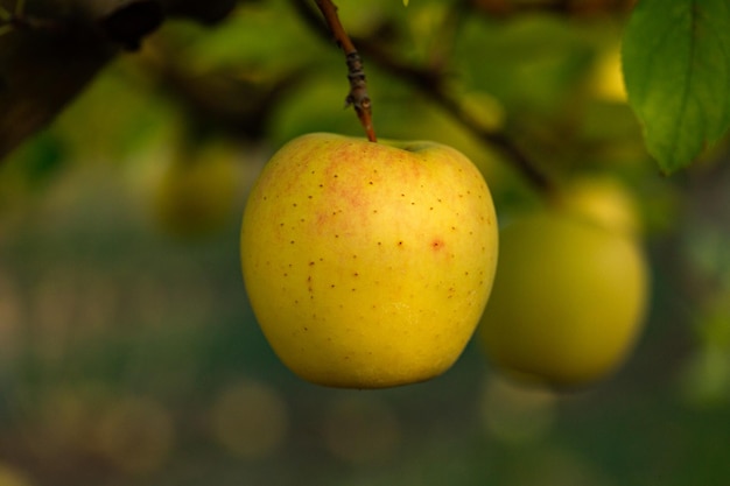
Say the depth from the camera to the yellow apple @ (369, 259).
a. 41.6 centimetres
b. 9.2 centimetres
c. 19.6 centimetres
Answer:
a
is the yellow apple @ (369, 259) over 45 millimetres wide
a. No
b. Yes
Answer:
b
